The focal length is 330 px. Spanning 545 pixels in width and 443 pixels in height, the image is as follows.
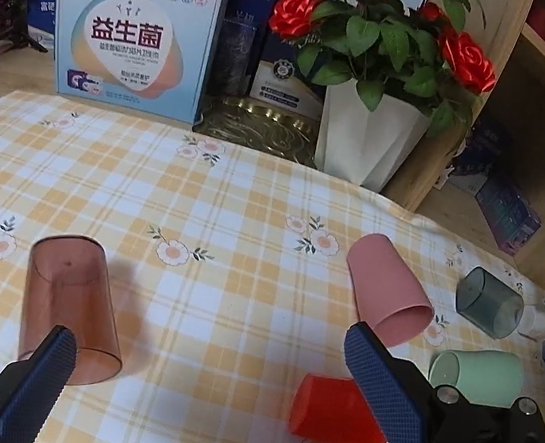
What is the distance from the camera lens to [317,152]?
0.529m

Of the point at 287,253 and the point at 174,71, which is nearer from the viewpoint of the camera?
the point at 287,253

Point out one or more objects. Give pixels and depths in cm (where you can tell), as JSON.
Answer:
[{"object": "white cup", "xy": [538, 321]}, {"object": "checked bench", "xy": [157, 196], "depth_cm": 34.6}]

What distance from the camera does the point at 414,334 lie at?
0.306m

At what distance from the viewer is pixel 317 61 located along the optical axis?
38.7 centimetres

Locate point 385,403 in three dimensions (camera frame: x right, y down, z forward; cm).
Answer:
(3.5, 5.1, 8.2)

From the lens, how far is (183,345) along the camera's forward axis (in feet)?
0.799

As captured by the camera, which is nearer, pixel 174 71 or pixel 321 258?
pixel 321 258

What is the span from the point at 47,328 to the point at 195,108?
1.420 ft

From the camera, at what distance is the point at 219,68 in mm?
581

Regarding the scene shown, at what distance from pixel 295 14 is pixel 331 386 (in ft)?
1.189

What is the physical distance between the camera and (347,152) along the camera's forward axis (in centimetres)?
46.4

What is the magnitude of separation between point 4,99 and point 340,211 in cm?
55.0

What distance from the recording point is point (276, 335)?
28.0 cm

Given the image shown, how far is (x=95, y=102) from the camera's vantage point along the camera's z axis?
0.492 m

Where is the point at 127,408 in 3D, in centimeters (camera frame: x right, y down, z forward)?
(-9.6, 13.3, 19.1)

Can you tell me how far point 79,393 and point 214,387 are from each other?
0.335 feet

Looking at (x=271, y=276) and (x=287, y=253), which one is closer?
(x=271, y=276)
